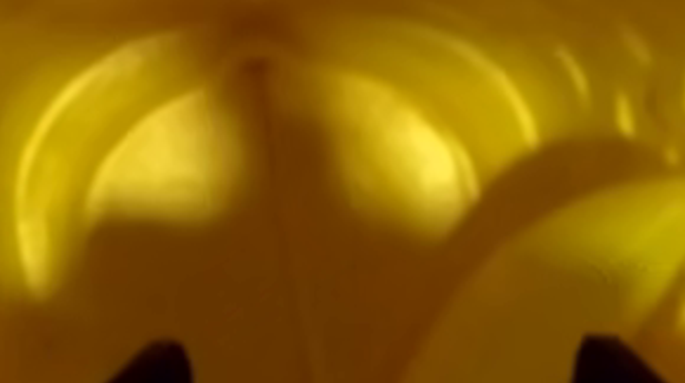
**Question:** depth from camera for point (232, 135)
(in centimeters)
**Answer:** Maybe 20.1 cm.

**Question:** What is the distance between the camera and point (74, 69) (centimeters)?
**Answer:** It's roughly 19.2 cm from the lens.

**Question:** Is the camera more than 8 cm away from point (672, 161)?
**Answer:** Yes

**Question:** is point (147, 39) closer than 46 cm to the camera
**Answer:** Yes

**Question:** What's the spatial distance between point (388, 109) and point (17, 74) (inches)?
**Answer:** Close to 3.2 in.

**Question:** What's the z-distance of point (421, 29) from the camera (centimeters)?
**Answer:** That's 19.7 cm.

